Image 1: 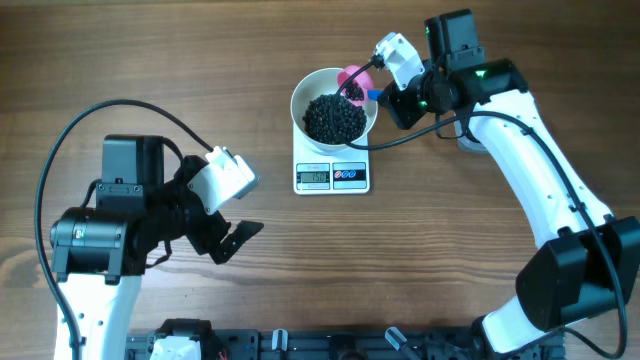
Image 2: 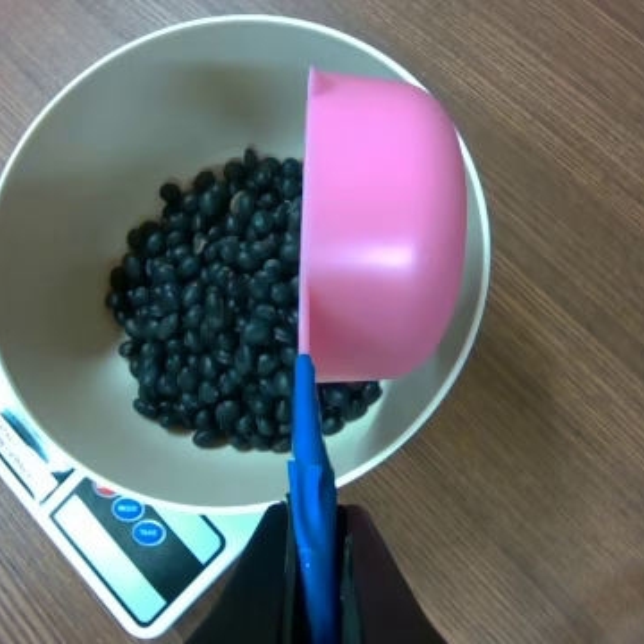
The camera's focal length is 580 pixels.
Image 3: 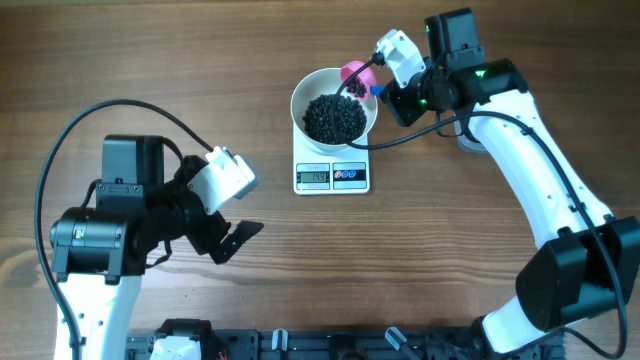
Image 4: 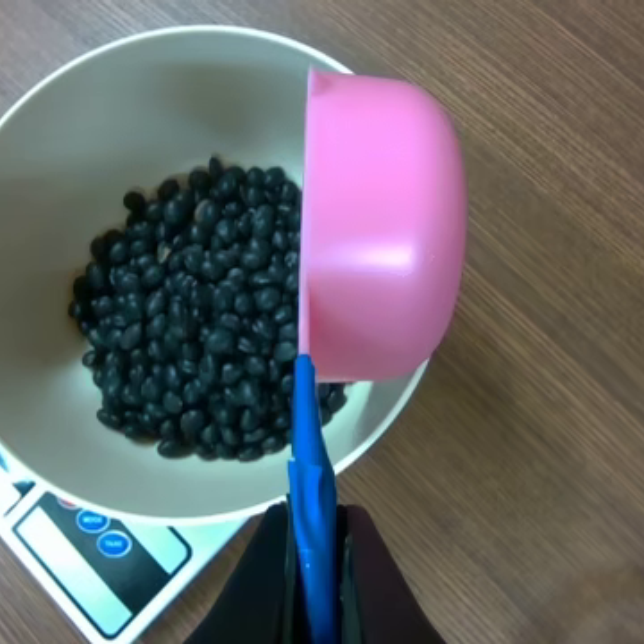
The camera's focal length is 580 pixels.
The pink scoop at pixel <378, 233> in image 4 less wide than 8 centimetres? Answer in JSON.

{"answer": true}

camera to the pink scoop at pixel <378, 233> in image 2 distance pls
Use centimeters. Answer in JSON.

{"answer_cm": 12.4}

